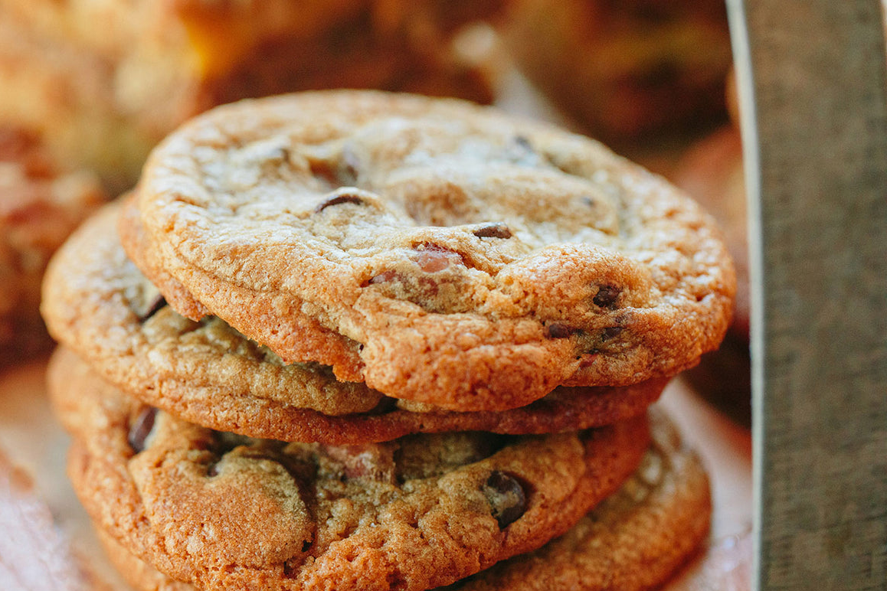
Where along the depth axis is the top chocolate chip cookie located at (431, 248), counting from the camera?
186 mm
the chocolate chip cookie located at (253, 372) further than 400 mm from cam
no
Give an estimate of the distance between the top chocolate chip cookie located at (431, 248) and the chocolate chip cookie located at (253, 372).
31 mm
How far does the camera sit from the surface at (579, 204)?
207 mm
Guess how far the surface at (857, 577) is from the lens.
164 mm
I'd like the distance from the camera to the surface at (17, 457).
254 mm
